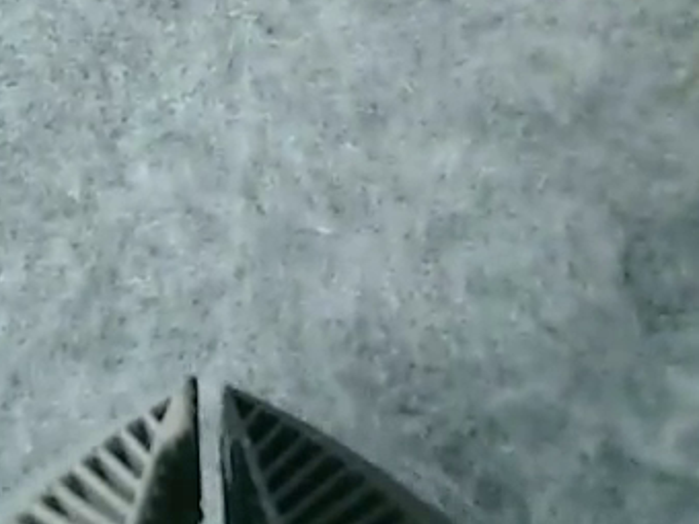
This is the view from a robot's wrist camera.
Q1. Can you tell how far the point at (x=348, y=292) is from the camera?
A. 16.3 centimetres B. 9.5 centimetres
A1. A. 16.3 centimetres

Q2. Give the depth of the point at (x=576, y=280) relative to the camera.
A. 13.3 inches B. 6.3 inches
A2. B. 6.3 inches

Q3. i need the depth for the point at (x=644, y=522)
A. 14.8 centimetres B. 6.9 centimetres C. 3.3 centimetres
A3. A. 14.8 centimetres

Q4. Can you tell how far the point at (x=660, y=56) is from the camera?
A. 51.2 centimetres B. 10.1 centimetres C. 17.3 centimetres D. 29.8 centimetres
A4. C. 17.3 centimetres

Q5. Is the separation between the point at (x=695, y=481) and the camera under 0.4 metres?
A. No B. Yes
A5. B. Yes

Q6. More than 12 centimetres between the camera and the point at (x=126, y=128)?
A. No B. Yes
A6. B. Yes

